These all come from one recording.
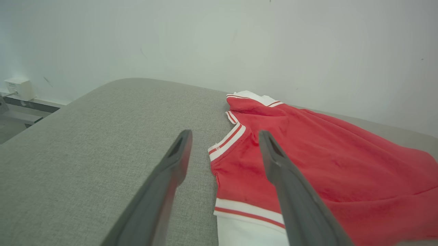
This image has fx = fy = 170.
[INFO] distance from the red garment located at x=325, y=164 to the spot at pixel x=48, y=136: 16.8 inches
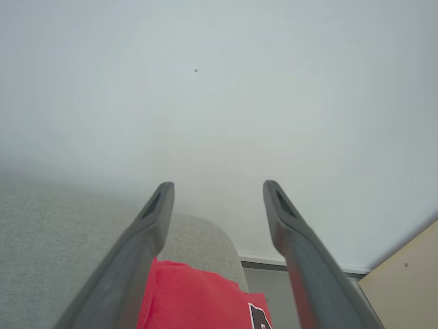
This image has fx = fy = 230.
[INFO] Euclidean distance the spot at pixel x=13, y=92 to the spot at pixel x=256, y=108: 16.7 inches
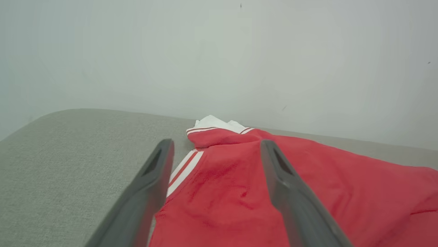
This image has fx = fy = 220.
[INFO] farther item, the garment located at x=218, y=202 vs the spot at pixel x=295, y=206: the garment located at x=218, y=202
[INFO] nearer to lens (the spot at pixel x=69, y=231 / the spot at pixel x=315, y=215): the spot at pixel x=315, y=215
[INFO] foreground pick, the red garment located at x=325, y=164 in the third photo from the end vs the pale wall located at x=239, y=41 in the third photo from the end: the red garment
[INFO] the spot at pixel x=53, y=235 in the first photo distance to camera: 5.6 inches
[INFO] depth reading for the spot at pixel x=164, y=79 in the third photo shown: 24.9 inches
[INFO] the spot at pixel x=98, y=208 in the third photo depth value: 9.2 inches
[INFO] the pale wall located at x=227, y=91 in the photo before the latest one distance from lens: 16.5 inches
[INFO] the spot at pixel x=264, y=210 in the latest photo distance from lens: 10.1 inches
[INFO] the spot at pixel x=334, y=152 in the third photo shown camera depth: 15.1 inches
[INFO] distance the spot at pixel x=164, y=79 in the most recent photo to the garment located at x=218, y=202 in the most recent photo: 18.5 inches
